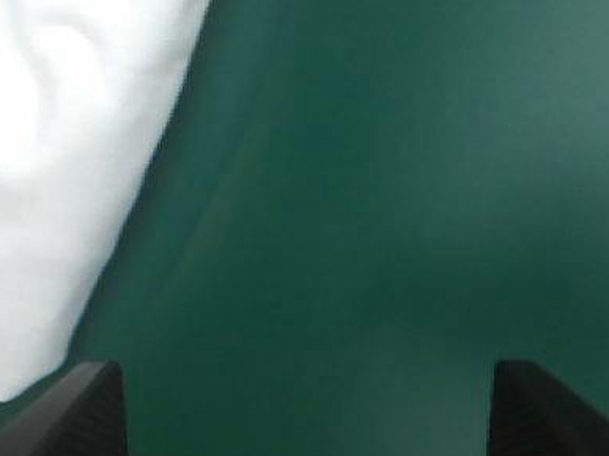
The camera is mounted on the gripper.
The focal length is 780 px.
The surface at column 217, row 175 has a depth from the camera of 235 millimetres.
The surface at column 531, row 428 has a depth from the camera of 103 millimetres.
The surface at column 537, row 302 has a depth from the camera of 206 millimetres.
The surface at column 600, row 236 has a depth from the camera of 204 millimetres.
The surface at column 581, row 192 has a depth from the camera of 206 millimetres.
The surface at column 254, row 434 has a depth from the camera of 234 millimetres.
